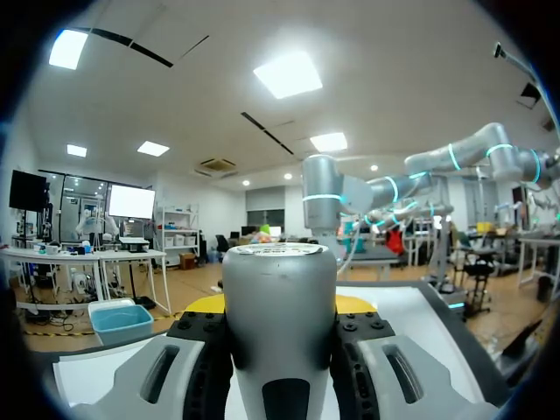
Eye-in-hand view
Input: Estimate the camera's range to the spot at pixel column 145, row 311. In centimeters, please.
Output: 102.6 cm
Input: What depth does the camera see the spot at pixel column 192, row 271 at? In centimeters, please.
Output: 375.9 cm
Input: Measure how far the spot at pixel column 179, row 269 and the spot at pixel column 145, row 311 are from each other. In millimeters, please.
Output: 3226 mm
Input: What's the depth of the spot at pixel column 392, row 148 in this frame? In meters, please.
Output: 3.172 m
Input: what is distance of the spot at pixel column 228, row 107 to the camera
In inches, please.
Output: 83.8 in
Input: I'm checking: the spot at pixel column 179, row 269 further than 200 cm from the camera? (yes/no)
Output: yes
